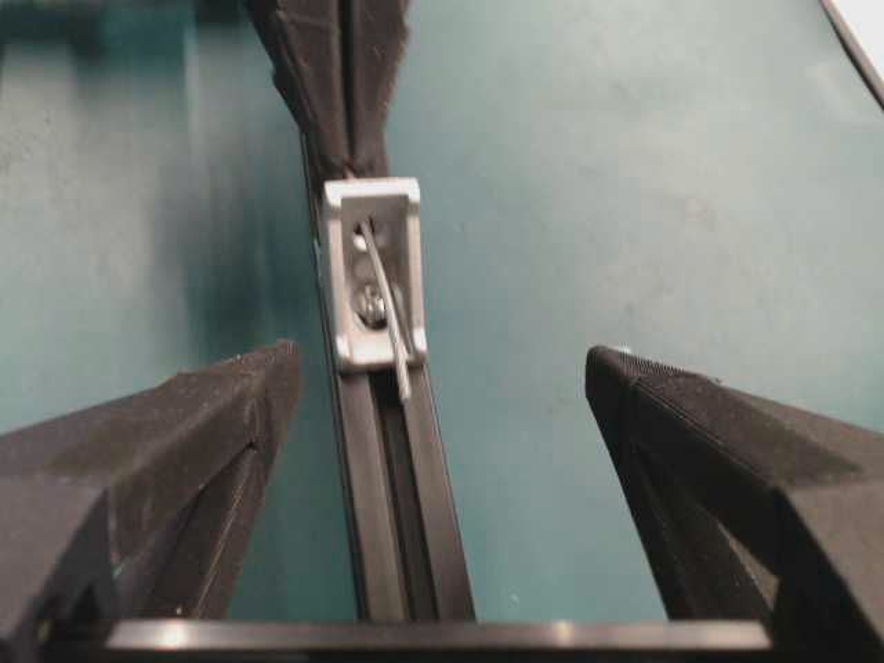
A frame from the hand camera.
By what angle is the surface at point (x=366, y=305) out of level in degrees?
18 degrees

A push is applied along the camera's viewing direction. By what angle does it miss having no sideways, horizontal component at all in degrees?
34 degrees

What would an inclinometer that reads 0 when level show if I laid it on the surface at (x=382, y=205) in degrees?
87 degrees

